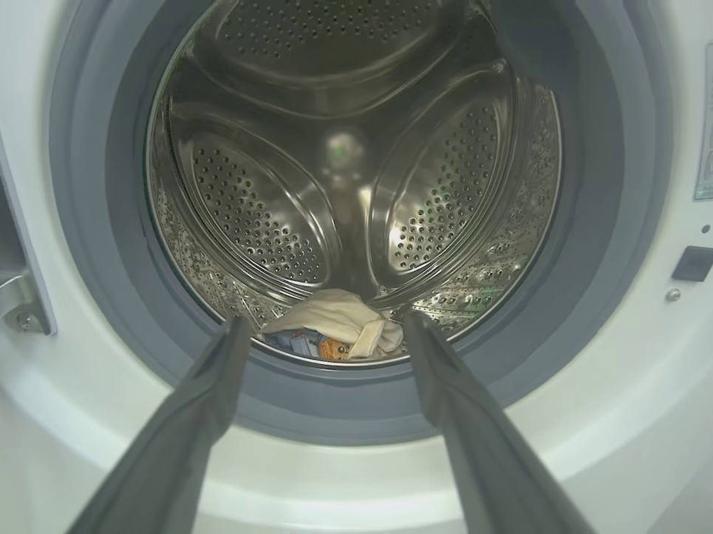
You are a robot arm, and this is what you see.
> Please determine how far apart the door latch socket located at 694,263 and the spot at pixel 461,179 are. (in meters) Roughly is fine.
They're about 0.35 meters apart.
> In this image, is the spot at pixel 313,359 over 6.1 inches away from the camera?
Yes
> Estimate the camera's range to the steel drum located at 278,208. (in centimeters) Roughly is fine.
It's roughly 55 centimeters from the lens.
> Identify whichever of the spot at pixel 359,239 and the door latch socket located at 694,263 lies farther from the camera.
That would be the spot at pixel 359,239.
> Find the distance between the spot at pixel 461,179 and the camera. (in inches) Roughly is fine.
Roughly 22 inches from the viewpoint.
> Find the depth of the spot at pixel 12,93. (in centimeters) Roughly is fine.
16 centimeters, roughly.
